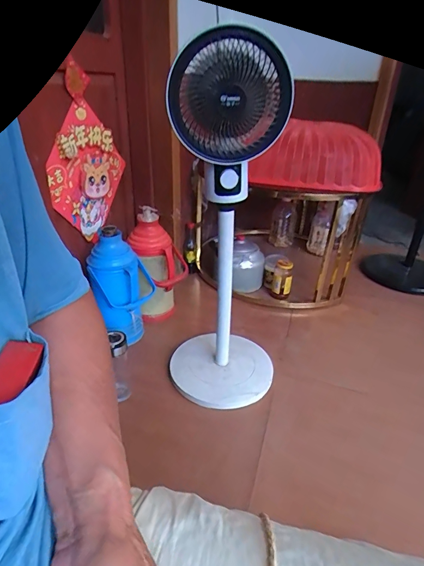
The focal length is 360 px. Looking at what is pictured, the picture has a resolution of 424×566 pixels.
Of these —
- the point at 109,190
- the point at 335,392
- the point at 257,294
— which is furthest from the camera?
the point at 257,294

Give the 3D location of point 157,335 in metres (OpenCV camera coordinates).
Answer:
(-0.184, 0.179, 1.234)

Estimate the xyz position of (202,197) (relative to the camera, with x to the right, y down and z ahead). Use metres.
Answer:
(-0.040, -0.361, 1.527)

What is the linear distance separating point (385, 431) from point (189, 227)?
3.233 ft

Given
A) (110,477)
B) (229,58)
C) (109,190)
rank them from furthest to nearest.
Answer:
1. (109,190)
2. (229,58)
3. (110,477)

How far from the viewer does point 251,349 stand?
3.740 feet

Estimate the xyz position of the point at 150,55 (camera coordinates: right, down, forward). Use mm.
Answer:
(-187, -686, 1097)

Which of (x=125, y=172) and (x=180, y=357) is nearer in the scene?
(x=180, y=357)

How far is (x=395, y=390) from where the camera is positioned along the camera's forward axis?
3.498 feet

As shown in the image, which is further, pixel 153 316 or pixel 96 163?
pixel 153 316

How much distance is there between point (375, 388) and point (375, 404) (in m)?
0.055

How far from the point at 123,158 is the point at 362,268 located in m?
1.186

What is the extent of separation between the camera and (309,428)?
95.8cm

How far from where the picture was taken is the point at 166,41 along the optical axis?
3.523 feet

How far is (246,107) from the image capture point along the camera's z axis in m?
0.629

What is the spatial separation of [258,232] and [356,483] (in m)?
1.342

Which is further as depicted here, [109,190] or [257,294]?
[257,294]

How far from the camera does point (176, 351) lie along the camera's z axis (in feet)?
3.681

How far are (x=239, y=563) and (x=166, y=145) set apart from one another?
123.1 centimetres

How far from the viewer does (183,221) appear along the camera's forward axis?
1.461 metres

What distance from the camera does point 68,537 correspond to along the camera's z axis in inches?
9.79

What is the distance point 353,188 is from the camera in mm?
1198

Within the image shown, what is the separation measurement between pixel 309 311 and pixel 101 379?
113.6 centimetres
